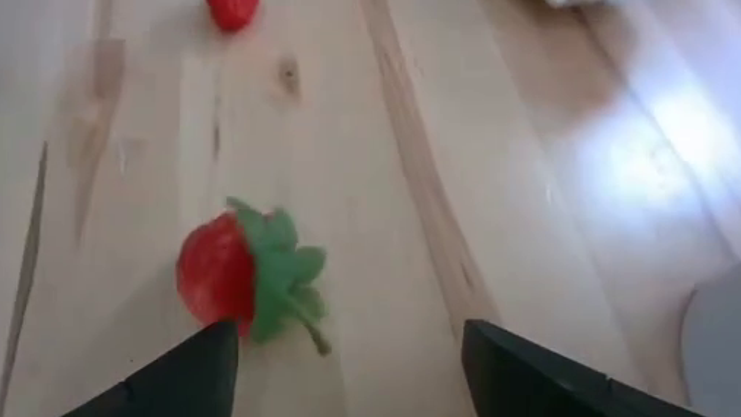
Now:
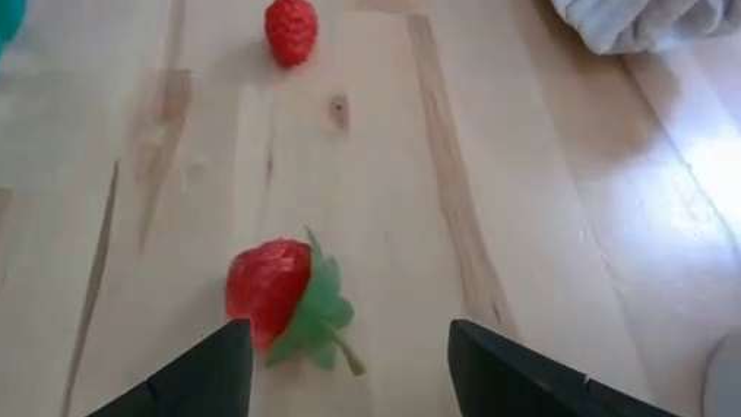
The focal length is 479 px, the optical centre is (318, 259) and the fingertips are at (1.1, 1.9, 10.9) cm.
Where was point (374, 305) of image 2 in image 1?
[339, 276]
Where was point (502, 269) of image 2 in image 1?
[470, 232]
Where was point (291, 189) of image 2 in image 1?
[242, 162]
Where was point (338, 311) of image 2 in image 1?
[300, 287]
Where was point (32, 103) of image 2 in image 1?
out of view
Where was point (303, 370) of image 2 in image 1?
[264, 352]
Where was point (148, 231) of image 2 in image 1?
[85, 218]
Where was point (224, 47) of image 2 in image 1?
[160, 12]
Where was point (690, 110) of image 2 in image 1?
[649, 60]
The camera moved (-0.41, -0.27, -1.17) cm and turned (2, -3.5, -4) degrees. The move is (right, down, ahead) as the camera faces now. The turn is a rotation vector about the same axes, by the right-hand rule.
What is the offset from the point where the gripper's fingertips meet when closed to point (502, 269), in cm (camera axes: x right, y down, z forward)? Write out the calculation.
Same point in image 1: (470, 232)
Lens distortion: small
With the camera's turn undone = (470, 232) rotated by (-2, 3.5, 4) degrees = (504, 260)
Parallax in y = 260 - 269 = -9 px, too small to triangulate
Depth: about 16.7 cm
Right of the camera = (x - centre x) * depth / focal length = (502 - 318) * 16.7 / 479 = 6.4 cm
Down from the camera = (y - centre y) * depth / focal length = (269 - 259) * 16.7 / 479 = 0.3 cm
From the fingertips = (right, down, depth) - fingertips = (6.4, 0.3, 16.7) - (1.1, 1.9, 10.9) = (5.3, -1.6, 5.8) cm
Is that point where the fingertips would close? no
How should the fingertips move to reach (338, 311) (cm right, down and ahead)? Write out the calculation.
Same point in image 1: (300, 287)
Lens distortion: small, but the point shifts too little to triangulate reliably
Depth: about 15.1 cm
Right of the camera = (x - centre x) * depth / focal length = (338 - 318) * 15.1 / 479 = 0.6 cm
Down from the camera = (y - centre y) * depth / focal length = (311 - 259) * 15.1 / 479 = 1.6 cm
From the fingertips = (right, down, depth) - fingertips = (0.6, 1.6, 15.1) - (1.1, 1.9, 10.9) = (-0.5, -0.3, 4.2) cm
Is that point where the fingertips would close? no
